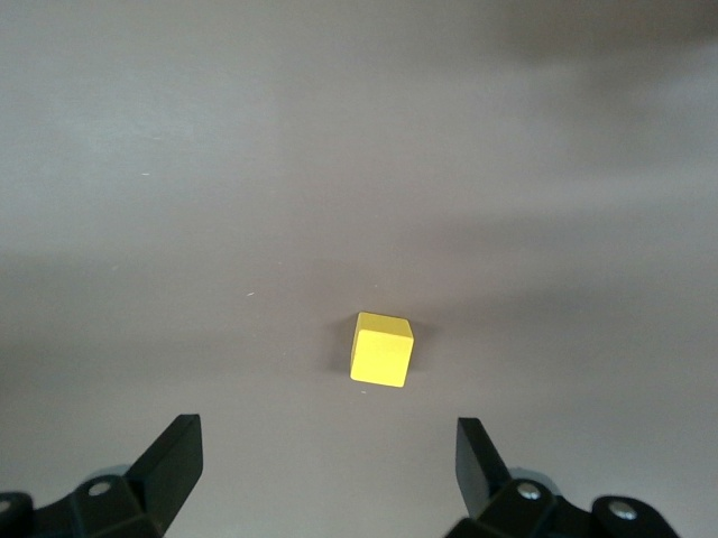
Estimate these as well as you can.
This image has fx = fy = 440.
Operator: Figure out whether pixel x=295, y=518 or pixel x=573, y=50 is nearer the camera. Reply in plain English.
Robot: In the depth comparison of pixel x=573, y=50 and pixel x=295, y=518, the closer one is pixel x=573, y=50.
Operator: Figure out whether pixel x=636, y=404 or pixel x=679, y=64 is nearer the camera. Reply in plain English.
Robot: In the depth comparison of pixel x=679, y=64 and pixel x=636, y=404, the closer one is pixel x=679, y=64.
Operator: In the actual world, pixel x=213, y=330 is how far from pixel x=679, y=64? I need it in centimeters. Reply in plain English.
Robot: Between pixel x=213, y=330 and pixel x=679, y=64, the distance is 49.2 cm.
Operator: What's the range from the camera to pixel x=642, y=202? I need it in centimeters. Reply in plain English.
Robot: In camera coordinates, pixel x=642, y=202 has a depth of 40.6 cm.
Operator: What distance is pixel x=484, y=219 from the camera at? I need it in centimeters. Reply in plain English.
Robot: The scene depth at pixel x=484, y=219 is 40.8 cm.
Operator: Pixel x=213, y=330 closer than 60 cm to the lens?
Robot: Yes.
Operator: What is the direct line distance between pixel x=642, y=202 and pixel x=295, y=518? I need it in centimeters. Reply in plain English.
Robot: The estimated distance from pixel x=295, y=518 to pixel x=642, y=202 is 48.9 cm.
